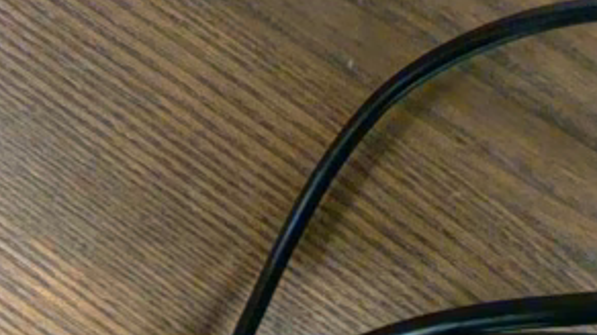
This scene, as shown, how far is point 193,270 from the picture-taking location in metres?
0.116

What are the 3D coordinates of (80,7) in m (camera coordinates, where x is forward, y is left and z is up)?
(0.115, 0.038, 0.028)

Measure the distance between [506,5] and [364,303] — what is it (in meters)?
0.056

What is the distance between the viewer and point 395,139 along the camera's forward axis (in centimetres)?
11.8

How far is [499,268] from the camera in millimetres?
119

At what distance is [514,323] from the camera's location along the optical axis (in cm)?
11.6

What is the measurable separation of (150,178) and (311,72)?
3.4 centimetres

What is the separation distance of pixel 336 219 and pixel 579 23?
0.051 m

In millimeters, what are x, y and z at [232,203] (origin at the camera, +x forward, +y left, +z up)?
(117, 12, -6)

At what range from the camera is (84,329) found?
11.6 cm

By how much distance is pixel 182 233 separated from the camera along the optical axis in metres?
0.116

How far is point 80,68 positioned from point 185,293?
0.044 m

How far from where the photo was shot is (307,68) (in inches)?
4.62

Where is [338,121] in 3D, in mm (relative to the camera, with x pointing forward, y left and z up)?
(118, -7, 8)

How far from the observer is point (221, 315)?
117mm

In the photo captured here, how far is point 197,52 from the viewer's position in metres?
0.116

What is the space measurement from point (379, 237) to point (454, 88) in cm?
2.8

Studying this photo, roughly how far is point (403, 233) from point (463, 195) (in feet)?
0.040
